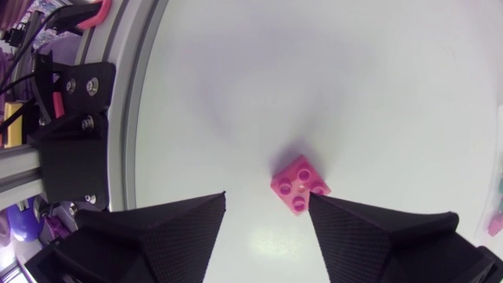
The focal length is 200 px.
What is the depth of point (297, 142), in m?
0.15
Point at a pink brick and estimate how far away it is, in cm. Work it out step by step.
Location: (300, 184)
Edge pixels: (281, 199), (317, 172)
Size in the image = √((317 - 281)² + (199 - 172)²) = 45 px
True size ≈ 3.3 cm
Distance = focal length × true size / size in the image = 200 × 3.3 / 45 = 14.7 cm
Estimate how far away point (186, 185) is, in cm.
15.8
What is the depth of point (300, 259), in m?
0.17
